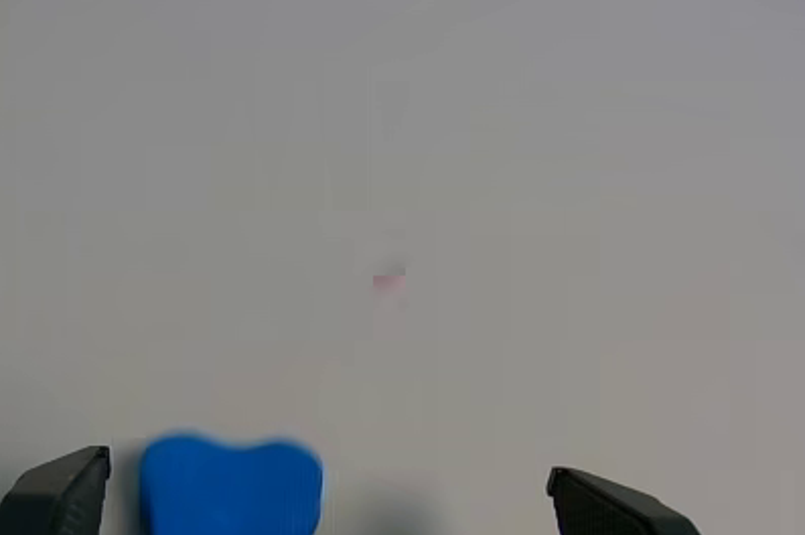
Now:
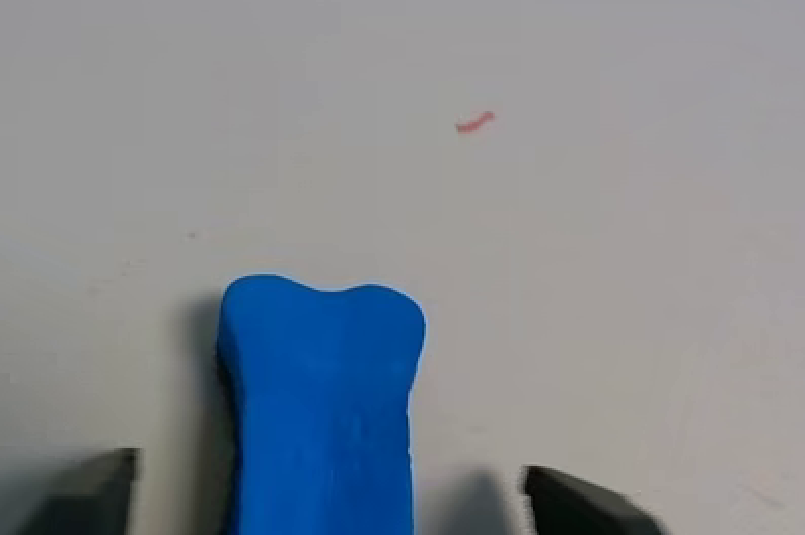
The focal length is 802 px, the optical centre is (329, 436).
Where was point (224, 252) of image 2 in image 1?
[152, 402]
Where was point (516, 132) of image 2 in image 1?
[420, 289]
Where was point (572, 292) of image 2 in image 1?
[470, 434]
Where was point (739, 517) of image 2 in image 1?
out of view
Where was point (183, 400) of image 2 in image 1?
out of view
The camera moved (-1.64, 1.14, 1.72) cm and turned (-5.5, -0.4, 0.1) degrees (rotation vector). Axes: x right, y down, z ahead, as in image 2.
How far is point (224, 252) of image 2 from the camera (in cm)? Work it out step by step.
Same point in image 1: (152, 402)
Lens distortion: small
Corrected for the turn = (152, 402) rotated by (5.5, 0.4, -0.1) degrees = (156, 325)
Disparity in y = 325 - 252 = 73 px
Pixels from centre = 325 - 436 = -111 px
Depth = (focal length · move down - pixels from centre · move ahead) / disparity = (802 · 1.14 - (-111) · 1.72) / 73 = (914.28 - (-190.92)) / 73 = 1105.2 / 73 = 15.1 cm
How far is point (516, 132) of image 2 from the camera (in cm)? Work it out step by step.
Same point in image 1: (420, 289)
Lens distortion: small
Corrected for the turn = (420, 289) rotated by (5.5, 0.4, -0.1) degrees = (427, 207)
Disparity in x = 427 - 516 = -89 px
Pixels from centre = 427 - 329 = 98 px
Depth = (focal length · move right - pixels from centre · move ahead) / disparity = (802 · (-1.64) - 98 · 1.72) / (-89) = (-1315.28 - 168.56) / (-89) = -1483.84 / (-89) = 16.7 cm
